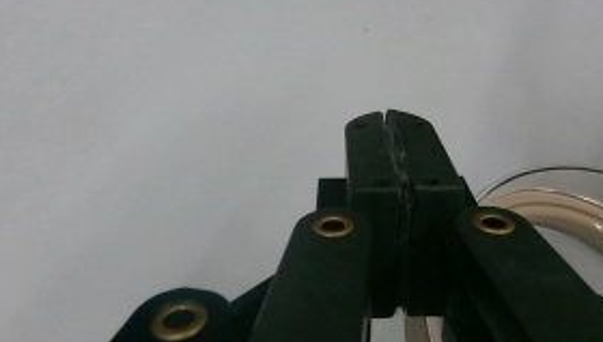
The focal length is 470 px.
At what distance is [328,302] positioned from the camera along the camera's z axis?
6.2 centimetres

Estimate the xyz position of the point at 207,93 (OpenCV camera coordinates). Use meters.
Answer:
(-0.052, -0.044, 0.269)

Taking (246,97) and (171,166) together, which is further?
(246,97)

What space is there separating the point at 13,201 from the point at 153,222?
2.37 inches

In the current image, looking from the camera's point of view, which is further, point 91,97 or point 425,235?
point 91,97

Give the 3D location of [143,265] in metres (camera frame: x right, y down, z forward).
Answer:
(-0.066, 0.040, 0.205)

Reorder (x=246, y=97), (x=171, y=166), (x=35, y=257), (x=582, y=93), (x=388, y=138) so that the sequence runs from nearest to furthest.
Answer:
(x=388, y=138) < (x=35, y=257) < (x=171, y=166) < (x=246, y=97) < (x=582, y=93)

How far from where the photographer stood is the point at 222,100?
0.267 meters

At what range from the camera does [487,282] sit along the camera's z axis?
0.063 metres

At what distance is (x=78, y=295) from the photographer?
0.643ft

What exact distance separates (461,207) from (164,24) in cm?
26.4

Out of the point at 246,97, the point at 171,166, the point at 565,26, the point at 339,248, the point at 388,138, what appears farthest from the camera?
the point at 565,26

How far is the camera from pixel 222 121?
0.258 meters

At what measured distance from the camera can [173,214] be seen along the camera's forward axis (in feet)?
0.726

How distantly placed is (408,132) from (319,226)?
40 mm

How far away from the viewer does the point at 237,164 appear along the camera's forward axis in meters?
0.242

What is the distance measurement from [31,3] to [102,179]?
14.5 centimetres

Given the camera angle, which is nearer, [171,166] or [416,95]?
[171,166]

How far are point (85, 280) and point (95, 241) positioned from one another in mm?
18

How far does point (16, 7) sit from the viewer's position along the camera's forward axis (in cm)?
29.4

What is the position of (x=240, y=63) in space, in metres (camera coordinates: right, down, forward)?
(-0.036, -0.065, 0.286)

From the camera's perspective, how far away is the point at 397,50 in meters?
0.311

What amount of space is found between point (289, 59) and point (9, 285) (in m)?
0.185
